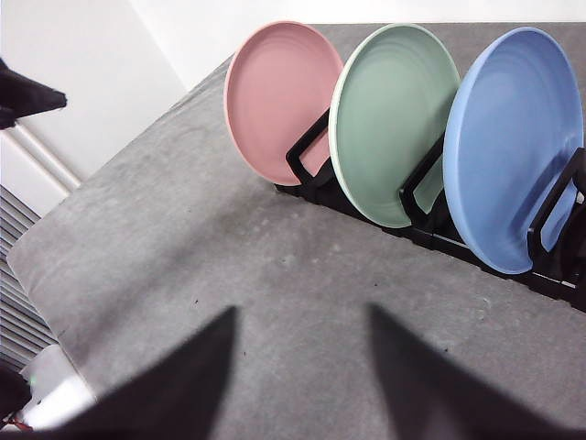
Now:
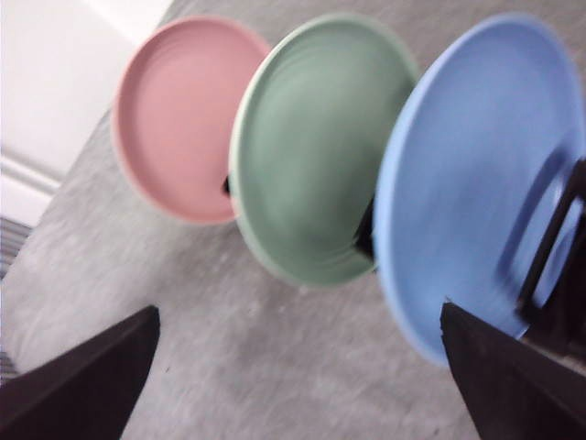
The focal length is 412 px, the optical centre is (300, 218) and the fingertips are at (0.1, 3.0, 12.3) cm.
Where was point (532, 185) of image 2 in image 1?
[541, 174]
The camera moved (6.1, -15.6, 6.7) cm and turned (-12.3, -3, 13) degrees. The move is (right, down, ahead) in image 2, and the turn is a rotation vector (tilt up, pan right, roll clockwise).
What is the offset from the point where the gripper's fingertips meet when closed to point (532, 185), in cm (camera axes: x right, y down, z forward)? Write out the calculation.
In image 1: (541, 174)
Lens distortion: small
With the camera's turn undone = (541, 174) rotated by (12.3, 3, -13) degrees = (559, 16)
Disparity in y = 16 - 185 = -169 px
Pixels from centre = 16 - 218 = -202 px
Depth = (focal length * move down - pixels from centre * move ahead) / disparity = (412 * (-15.6) - (-202) * 6.7) / (-169) = (-6427.2 - (-1353.4)) / (-169) = -5073.8 / (-169) = 30.0 cm
Right of the camera = (x - centre x) * depth / focal length = (532 - 300) * 30.0 / 412 = 16.9 cm
Down from the camera = (y - centre y) * depth / focal length = (185 - 218) * 30.0 / 412 = -2.4 cm
From the fingertips = (right, down, depth) - fingertips = (16.9, -2.4, 30.0) - (0.1, 3.0, 12.3) = (16.8, -5.4, 17.7) cm
If I closed now, would that point be between the fingertips? no
